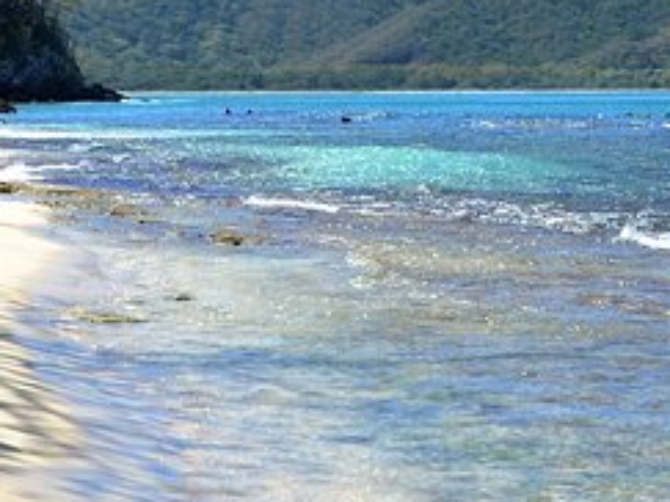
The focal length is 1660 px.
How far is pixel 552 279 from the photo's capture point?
57.2 feet

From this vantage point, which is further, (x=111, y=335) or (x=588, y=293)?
(x=588, y=293)

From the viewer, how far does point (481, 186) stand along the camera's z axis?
3743 cm

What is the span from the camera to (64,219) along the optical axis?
983 inches

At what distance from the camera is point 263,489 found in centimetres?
764

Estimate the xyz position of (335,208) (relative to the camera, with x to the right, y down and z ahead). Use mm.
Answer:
(8, -765, 29773)

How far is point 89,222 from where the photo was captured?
81.6ft

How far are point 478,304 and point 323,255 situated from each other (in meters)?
5.52

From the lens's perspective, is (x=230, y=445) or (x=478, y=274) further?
(x=478, y=274)

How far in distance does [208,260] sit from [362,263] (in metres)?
1.79

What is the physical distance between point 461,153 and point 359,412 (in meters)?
46.9

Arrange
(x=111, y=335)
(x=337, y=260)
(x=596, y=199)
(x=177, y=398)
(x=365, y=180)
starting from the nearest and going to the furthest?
(x=177, y=398) < (x=111, y=335) < (x=337, y=260) < (x=596, y=199) < (x=365, y=180)

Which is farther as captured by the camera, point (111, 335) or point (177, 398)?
point (111, 335)

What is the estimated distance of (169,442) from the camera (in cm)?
862

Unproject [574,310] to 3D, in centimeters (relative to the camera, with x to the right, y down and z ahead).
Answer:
(213, 53, 1461)

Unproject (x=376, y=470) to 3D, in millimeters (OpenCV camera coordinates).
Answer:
(199, 1049, 7910)

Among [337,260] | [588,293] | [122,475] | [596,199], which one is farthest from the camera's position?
[596,199]

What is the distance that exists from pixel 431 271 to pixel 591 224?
8141mm

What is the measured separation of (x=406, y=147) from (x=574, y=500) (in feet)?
178

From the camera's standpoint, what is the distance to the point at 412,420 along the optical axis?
914 centimetres

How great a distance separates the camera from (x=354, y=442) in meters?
8.58

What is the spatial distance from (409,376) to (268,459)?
2.52 m

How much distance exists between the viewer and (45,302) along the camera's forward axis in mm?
14336
